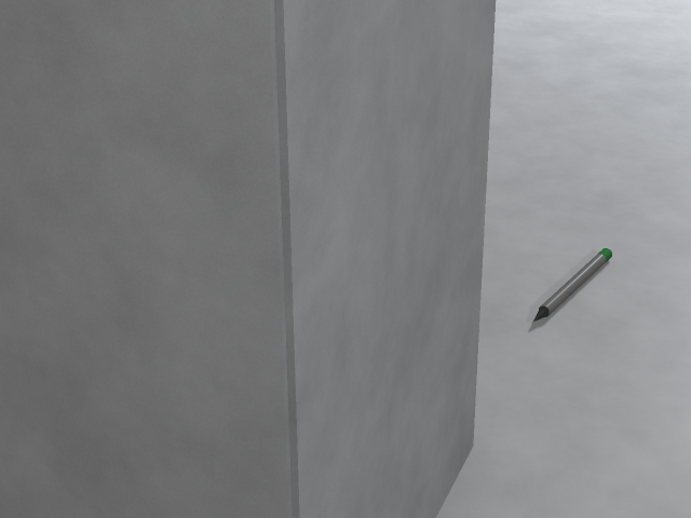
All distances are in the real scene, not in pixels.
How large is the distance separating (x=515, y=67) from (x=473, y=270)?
0.78 meters

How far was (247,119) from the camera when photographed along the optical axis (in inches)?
17.66

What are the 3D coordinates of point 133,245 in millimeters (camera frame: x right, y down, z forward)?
(-84, -5, 495)

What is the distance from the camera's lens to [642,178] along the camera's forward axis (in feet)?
3.92

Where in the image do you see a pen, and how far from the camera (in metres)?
(573, 284), 0.997 metres

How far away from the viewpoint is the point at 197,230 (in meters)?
0.48

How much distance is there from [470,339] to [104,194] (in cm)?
33.2

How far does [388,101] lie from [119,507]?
0.717ft

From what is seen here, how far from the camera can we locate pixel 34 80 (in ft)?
1.57

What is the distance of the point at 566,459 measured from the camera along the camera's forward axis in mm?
812

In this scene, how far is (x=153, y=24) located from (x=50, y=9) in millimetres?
43

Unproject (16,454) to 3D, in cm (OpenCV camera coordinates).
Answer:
(-15.1, 9.0, 57.8)

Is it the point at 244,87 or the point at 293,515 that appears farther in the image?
the point at 293,515

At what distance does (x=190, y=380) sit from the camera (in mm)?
516

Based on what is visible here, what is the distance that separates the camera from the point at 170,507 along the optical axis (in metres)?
0.56

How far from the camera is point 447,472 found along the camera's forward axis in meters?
0.77
